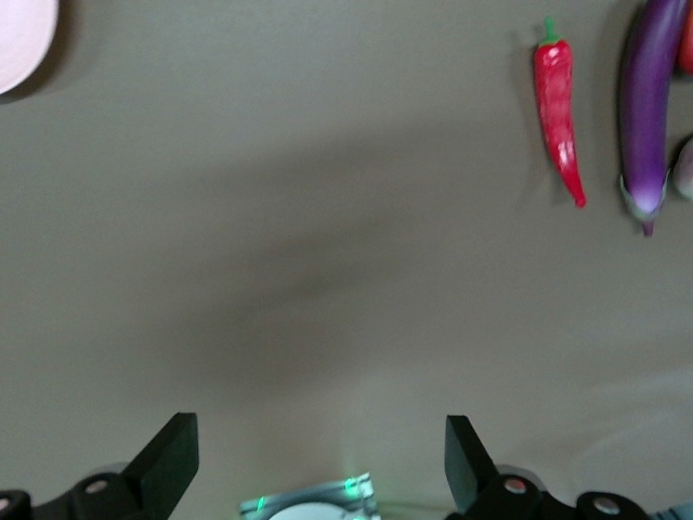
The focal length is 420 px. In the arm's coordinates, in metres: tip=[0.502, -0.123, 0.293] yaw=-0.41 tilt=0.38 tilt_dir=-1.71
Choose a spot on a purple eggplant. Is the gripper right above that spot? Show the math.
Purple eggplant: at (657, 29)
Spot straight below the gripper: (307, 199)
Error right in the picture ≈ 0.320 m
Error up in the picture ≈ 0.147 m
Picture right, in the arm's axes = (cos(yaw), sin(yaw)) = (cos(-0.41), sin(-0.41)) = (0.917, -0.399)
Picture up, in the arm's axes = (-sin(yaw), cos(yaw)) = (0.399, 0.917)
Move = error right × picture right + error up × picture up = 0.320 × (0.917, -0.399) + 0.147 × (0.399, 0.917) = (0.352, 0.007) m
New position = tip + move = (0.502, -0.123) + (0.352, 0.007) = (0.854, -0.116) m
Distance to move = √(0.352² + 0.007²) = 0.352 m
Lined up (within 0.02 m)? 0.352 ≥ 0.02, so no
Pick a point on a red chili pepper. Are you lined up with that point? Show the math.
Red chili pepper: at (552, 56)
Spot straight below the gripper: (307, 199)
Error right in the picture ≈ 0.229 m
Error up in the picture ≈ 0.128 m
Picture right, in the arm's axes = (cos(yaw), sin(yaw)) = (cos(-0.41), sin(-0.41)) = (0.917, -0.399)
Picture up, in the arm's axes = (-sin(yaw), cos(yaw)) = (0.399, 0.917)
Move = error right × picture right + error up × picture up = 0.229 × (0.917, -0.399) + 0.128 × (0.399, 0.917) = (0.261, 0.026) m
New position = tip + move = (0.502, -0.123) + (0.261, 0.026) = (0.763, -0.097) m
Distance to move = √(0.261² + 0.026²) = 0.262 m
Lined up (within 0.02 m)? 0.262 ≥ 0.02, so no
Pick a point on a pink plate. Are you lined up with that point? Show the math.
Pink plate: at (27, 21)
Spot straight below the gripper: (307, 199)
Error right in the picture ≈ -0.213 m
Error up in the picture ≈ 0.159 m
Picture right, in the arm's axes = (cos(yaw), sin(yaw)) = (cos(-0.41), sin(-0.41)) = (0.917, -0.399)
Picture up, in the arm's axes = (-sin(yaw), cos(yaw)) = (0.399, 0.917)
Move = error right × picture right + error up × picture up = -0.213 × (0.917, -0.399) + 0.159 × (0.399, 0.917) = (-0.132, 0.231) m
New position = tip + move = (0.502, -0.123) + (-0.132, 0.231) = (0.370, 0.108) m
Distance to move = √((-0.132)² + 0.231²) = 0.266 m
Lined up (within 0.02 m)? 0.266 ≥ 0.02, so no
